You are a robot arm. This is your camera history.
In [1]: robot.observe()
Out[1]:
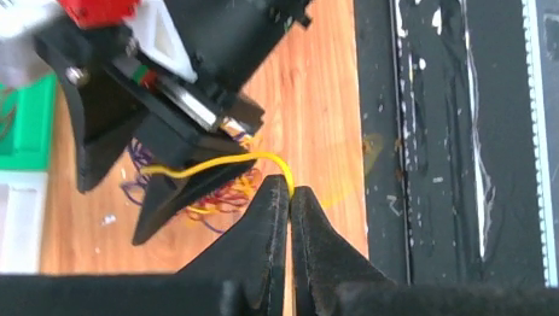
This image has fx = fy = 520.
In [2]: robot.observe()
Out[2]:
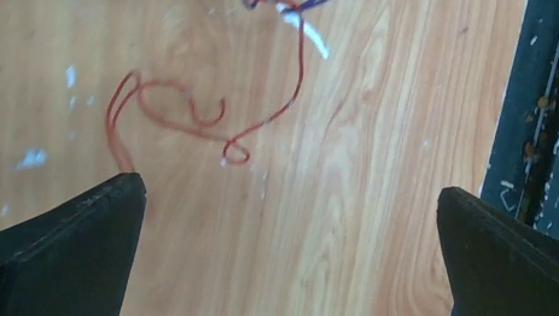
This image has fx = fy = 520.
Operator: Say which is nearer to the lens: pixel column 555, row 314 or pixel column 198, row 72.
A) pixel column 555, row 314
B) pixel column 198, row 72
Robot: A
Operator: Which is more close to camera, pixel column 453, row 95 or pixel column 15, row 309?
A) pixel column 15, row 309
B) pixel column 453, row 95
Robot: A
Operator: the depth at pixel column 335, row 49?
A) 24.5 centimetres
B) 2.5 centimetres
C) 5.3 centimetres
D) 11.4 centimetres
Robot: A
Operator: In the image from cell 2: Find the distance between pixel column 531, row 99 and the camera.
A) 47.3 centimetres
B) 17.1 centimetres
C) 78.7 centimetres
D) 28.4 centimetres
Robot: D
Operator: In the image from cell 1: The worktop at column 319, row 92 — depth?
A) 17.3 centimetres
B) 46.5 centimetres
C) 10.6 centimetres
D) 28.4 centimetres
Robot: B
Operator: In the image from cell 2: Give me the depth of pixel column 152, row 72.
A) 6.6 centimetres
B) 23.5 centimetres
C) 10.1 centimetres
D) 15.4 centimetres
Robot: B
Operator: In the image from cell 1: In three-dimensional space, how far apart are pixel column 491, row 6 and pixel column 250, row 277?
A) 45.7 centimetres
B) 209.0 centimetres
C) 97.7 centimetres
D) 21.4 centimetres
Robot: A
